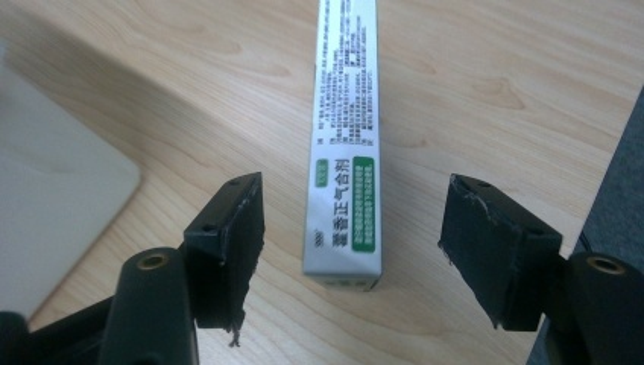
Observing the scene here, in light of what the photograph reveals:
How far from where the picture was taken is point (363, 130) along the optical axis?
13.0cm

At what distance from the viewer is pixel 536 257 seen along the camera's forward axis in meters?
0.07

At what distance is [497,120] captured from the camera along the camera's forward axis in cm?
23.1

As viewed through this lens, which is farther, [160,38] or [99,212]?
[160,38]

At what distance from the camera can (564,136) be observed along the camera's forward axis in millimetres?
224

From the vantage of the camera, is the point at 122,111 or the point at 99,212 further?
the point at 122,111

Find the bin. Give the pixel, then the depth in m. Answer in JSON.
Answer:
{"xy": [53, 199], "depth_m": 0.174}

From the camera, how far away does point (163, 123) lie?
0.25 m

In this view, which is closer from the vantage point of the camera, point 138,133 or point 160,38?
point 138,133

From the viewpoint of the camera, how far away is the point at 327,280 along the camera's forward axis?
126 millimetres

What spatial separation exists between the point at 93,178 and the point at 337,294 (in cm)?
15.8

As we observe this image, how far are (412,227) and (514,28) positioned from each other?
7.28 inches

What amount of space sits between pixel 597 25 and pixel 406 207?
215mm

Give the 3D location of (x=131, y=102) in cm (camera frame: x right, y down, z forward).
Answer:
(-15.0, -6.3, 26.0)

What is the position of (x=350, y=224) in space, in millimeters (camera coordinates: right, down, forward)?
(10, 15, 117)

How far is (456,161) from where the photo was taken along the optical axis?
223mm

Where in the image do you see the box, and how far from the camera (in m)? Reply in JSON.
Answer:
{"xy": [345, 145], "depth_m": 0.128}

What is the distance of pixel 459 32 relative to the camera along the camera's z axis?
10.28 inches

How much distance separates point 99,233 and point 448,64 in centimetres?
27.5
